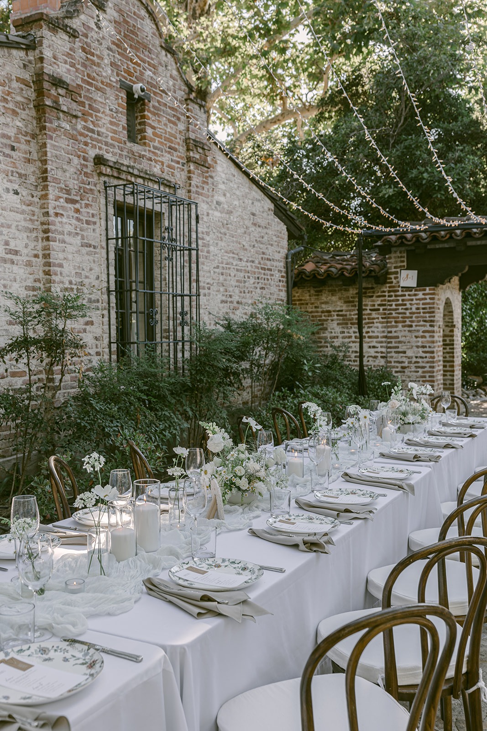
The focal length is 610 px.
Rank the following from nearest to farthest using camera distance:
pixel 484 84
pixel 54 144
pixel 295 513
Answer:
pixel 295 513 < pixel 54 144 < pixel 484 84

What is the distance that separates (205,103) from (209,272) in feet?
7.02

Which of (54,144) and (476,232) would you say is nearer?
(54,144)

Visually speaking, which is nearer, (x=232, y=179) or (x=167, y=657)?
(x=167, y=657)

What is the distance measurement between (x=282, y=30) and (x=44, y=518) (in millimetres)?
8787

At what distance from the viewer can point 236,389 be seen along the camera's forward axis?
7.17 m

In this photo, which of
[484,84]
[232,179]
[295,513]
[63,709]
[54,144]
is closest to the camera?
[63,709]

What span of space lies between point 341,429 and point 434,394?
4517 mm

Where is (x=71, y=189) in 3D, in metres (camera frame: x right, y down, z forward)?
(-1.52, -1.55, 5.35)

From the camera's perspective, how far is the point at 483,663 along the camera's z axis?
2967 millimetres

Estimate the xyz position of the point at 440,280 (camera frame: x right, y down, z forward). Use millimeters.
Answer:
(2874, -1234, 8836)

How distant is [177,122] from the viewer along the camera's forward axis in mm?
6926

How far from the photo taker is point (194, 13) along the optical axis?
11.0m

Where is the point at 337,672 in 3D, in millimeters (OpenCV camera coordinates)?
(375, 1221, 2416)

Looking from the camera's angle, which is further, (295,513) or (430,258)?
(430,258)

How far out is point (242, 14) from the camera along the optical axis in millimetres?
9930

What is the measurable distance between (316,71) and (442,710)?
1134 centimetres

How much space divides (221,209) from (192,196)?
1.99 ft

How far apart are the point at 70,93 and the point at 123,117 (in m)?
0.80

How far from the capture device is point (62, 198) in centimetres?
524

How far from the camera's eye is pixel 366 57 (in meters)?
11.4

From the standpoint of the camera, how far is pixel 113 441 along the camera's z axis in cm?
478

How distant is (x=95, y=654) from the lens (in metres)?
1.46
